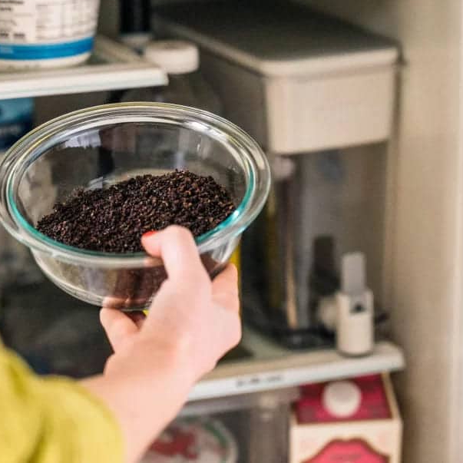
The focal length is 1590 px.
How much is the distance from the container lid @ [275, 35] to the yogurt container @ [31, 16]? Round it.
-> 1ft.
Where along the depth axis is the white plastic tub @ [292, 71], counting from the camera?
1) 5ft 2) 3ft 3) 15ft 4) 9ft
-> 1) 5ft
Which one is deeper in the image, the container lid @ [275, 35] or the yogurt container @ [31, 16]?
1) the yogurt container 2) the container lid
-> 2) the container lid
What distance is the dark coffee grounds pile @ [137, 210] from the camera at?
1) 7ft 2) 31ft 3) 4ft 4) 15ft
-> 3) 4ft
